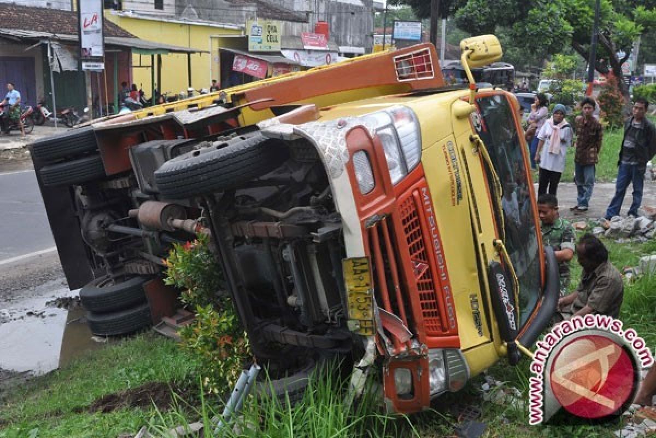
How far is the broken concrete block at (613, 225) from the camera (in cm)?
898.4
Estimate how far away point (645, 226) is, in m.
8.805
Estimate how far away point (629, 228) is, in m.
8.898
